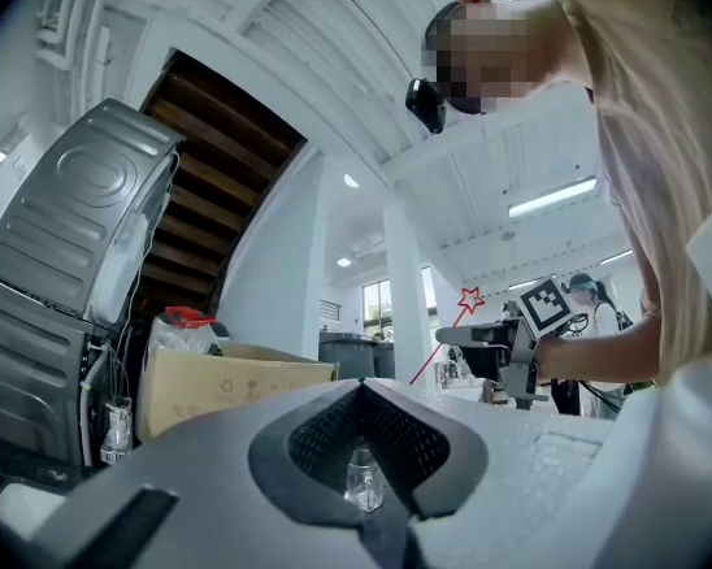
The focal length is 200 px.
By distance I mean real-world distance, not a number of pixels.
need distance pixel (477, 200) to pixel (243, 365)
Reply in plain English.
approx 2.8 m
Not the pixel distance, the real one: how far is pixel (464, 246) from pixel (500, 281)? Reply in plain English.
Approximately 2.0 m.
closest to cam between pixel (194, 198) and pixel (500, 281)? Reply in plain English.
Pixel (194, 198) is in front.
Next, the distance between pixel (317, 341) and pixel (351, 160). Reply in plain English.
Close to 1.4 m.
Depth-wise, how much farther is pixel (477, 200) than pixel (351, 160)? Reply in plain English.
I'd say 0.6 m.
Could you estimate how far pixel (243, 365) is from the camera? Reply in plain English.
Maybe 0.4 m.
Quick one: depth of pixel (317, 341)? Reply in plain English.
It's 0.9 m away.
